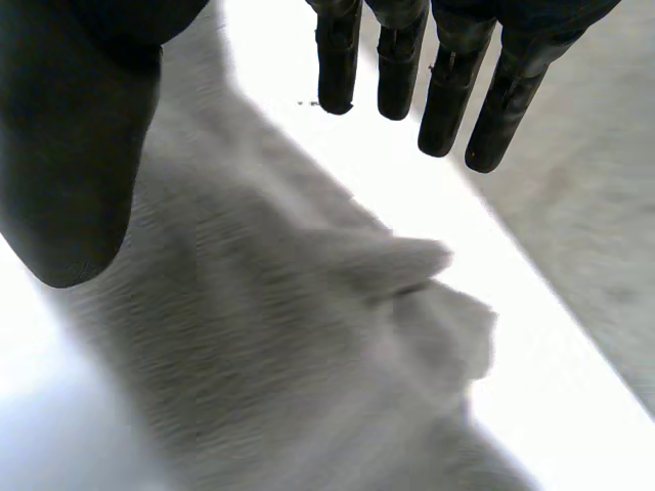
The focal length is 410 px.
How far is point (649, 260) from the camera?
1.782 feet

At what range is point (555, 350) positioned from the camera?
0.481 meters

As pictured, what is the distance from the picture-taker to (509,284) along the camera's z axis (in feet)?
1.708

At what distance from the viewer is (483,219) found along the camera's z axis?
24.86 inches

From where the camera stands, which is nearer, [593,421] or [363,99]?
[593,421]

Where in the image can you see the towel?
(288,339)

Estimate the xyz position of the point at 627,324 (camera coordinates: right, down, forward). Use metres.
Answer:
(0.428, 0.116, 0.562)

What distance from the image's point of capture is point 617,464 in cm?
39.5

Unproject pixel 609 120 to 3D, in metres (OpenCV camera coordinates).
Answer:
(0.406, -0.174, 0.568)

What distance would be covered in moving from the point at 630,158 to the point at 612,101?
0.278ft

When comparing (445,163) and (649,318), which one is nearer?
(649,318)

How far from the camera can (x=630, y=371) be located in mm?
560

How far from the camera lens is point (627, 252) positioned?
22.00 inches

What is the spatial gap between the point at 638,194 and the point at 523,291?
209mm

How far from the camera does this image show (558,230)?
618 mm

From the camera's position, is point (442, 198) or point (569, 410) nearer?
point (569, 410)

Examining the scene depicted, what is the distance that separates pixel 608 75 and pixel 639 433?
47.5 cm

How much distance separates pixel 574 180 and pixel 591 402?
1.055 feet
